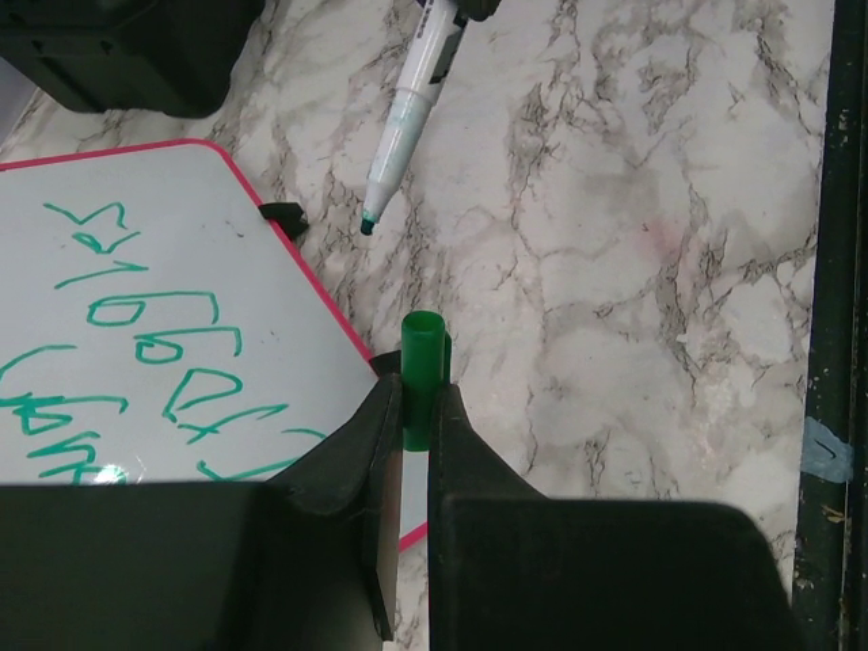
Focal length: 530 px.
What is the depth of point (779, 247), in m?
0.347
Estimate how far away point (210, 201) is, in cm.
38.4
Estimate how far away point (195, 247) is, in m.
0.354
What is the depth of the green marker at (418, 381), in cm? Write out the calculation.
Physical span ≈ 1.2 cm
Endpoints: (402, 381), (448, 381)
Span in the image = 448 - 402 = 46 px
Distance = focal length × physical span / span in the image = 530 × 1.2 / 46 = 13.8 cm
